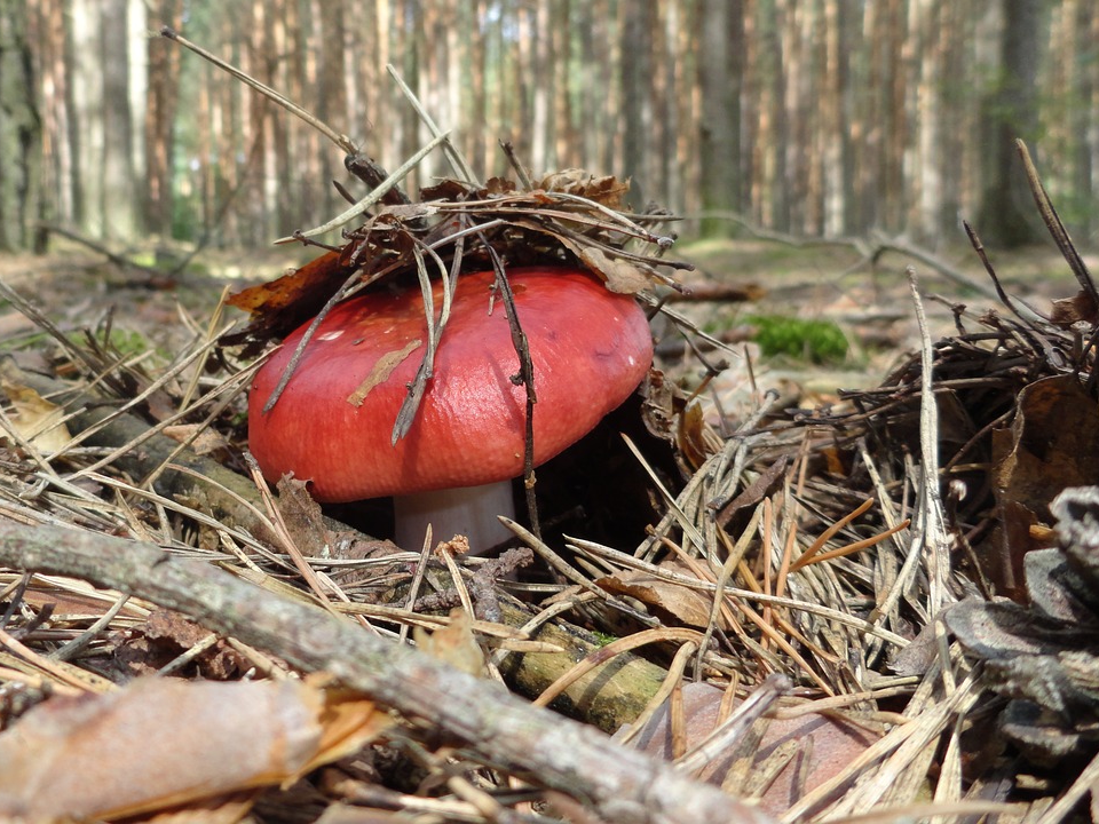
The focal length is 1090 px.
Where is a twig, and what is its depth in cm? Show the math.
Position in the image: (372, 193)
Edge pixels: (274, 243), (449, 135)
Apparent size = √((449 - 274)² + (243 - 135)²) = 206 px
Real size ≈ 3.7 cm
Depth = focal length · real size / apparent size = 1090 · 3.7 / 206 = 19.6 cm
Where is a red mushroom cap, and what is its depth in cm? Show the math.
Position in the image: (457, 390)
Edge pixels: (252, 437), (648, 332)
Apparent size = √((648 - 252)² + (437 - 332)²) = 410 px
Real size ≈ 6.9 cm
Depth = focal length · real size / apparent size = 1090 · 6.9 / 410 = 18.3 cm
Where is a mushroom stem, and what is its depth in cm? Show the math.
Position in the image: (455, 515)
Edge pixels: (394, 521), (514, 510)
Apparent size = √((514 - 394)² + (521 - 510)²) = 121 px
Real size ≈ 2.4 cm
Depth = focal length · real size / apparent size = 1090 · 2.4 / 121 = 21.6 cm
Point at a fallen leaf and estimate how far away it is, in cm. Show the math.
Position in the image: (663, 595)
Edge pixels: (598, 578), (712, 613)
Apparent size = √((712 - 598)² + (613 - 578)²) = 119 px
Real size ≈ 1.9 cm
Depth = focal length · real size / apparent size = 1090 · 1.9 / 119 = 17.4 cm
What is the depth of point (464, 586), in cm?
17.5
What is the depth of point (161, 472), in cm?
21.6
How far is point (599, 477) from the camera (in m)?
0.233
